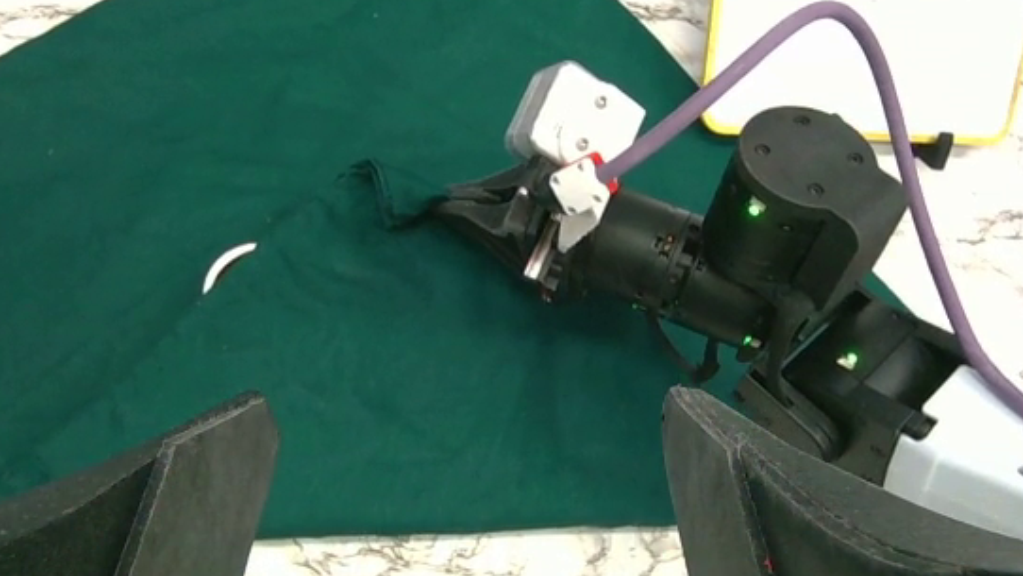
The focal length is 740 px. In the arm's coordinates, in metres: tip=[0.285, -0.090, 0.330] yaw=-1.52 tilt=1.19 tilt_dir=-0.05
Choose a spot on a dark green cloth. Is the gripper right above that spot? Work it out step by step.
Dark green cloth: pixel (284, 91)
Going straight down, the gripper lands at: (363, 494)
Error right in the image ≈ -0.064 m
Error up in the image ≈ 0.265 m
Image right, in the arm's axes = (cos(yaw), sin(yaw)) = (cos(-1.52), sin(-1.52)) = (0.051, -0.999)
Image up, in the arm's axes = (-sin(yaw), cos(yaw)) = (0.999, 0.051)
Move = error right × image right + error up × image up = -0.064 × (0.051, -0.999) + 0.265 × (0.999, 0.051) = (0.261, 0.077) m
Target = tip + move = (0.285, -0.090) + (0.261, 0.077) = (0.546, -0.013) m
Distance to move = √(0.261² + 0.077²) = 0.272 m
Lined up (within 0.02 m)? 0.272 ≥ 0.02, so no
